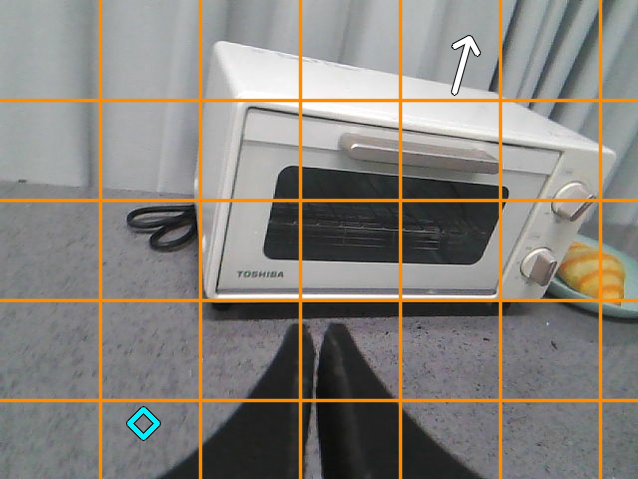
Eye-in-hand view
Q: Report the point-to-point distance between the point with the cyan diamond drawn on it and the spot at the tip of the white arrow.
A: 0.587 m.
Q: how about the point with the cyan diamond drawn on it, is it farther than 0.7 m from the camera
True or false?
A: False.
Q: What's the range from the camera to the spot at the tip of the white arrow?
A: 0.654 m.
